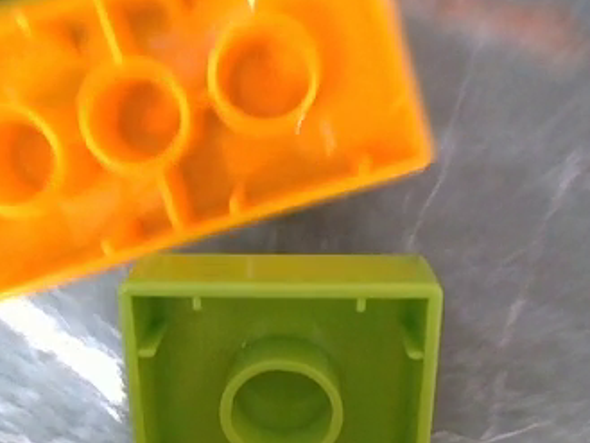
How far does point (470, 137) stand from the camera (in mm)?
105

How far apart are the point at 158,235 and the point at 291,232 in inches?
1.01

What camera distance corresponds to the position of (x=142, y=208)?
0.088 meters

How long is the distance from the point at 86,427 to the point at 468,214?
2.73 inches

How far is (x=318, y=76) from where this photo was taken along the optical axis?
0.271 ft

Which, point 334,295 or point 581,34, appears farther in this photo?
point 581,34

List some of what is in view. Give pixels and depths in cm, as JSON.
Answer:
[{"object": "glossy orange brick", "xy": [135, 117], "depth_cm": 8.8}, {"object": "lime brick", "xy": [284, 422], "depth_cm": 7.6}]

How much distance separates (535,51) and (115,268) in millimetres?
70

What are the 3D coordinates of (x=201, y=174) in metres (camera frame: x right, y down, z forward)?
(-0.012, -0.006, 0.088)

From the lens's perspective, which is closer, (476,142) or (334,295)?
(334,295)

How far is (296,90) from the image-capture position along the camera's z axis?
0.086 metres

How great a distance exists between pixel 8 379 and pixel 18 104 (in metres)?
0.049

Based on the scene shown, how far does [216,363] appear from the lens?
0.250ft

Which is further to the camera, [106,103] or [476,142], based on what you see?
[476,142]

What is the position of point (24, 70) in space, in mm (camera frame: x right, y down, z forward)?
(-32, -18, 85)

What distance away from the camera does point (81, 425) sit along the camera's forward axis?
11.1cm

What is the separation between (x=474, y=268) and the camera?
10.8 centimetres

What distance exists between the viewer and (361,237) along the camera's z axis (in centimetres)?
10.7
